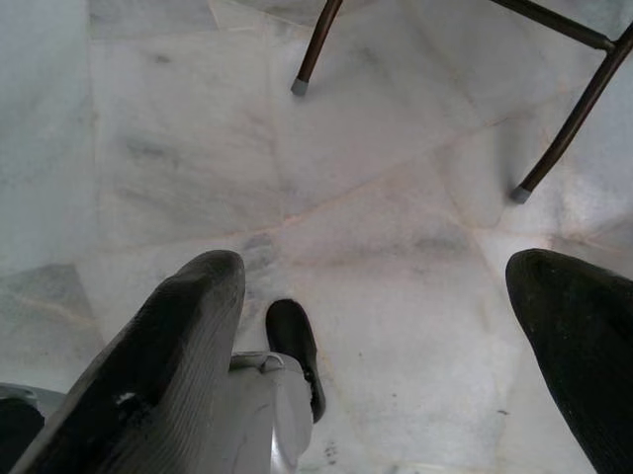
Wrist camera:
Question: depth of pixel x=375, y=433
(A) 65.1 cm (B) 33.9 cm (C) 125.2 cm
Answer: A

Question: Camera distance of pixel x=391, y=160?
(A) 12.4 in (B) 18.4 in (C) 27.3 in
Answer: C

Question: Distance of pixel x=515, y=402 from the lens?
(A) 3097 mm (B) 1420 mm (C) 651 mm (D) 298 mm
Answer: C

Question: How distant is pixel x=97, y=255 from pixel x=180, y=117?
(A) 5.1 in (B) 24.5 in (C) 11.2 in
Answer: C

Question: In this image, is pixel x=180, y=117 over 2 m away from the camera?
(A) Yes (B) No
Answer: B

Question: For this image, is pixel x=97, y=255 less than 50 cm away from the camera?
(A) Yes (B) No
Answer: B

